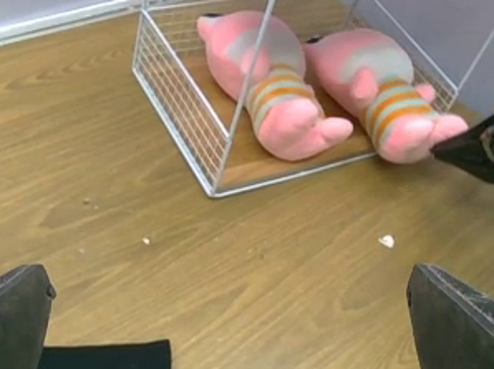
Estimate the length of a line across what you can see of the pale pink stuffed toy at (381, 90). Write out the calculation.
True span: about 16.2 cm
Edges: (335, 35), (430, 148)
Span in pixels = sqrt((430 - 335)^2 + (148 - 35)^2) = 148 px
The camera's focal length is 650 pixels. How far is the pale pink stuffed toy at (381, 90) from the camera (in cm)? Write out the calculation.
Distance = focal length * true span / span in pixels = 650 * 16.2 / 148 = 71.1 cm
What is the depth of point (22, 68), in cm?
68.6
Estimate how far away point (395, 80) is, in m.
0.694
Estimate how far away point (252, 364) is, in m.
0.531
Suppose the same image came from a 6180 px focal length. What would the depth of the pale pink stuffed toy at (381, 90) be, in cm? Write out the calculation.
Distance = focal length * true span / span in pixels = 6180 * 16.2 / 148 = 676.5 cm
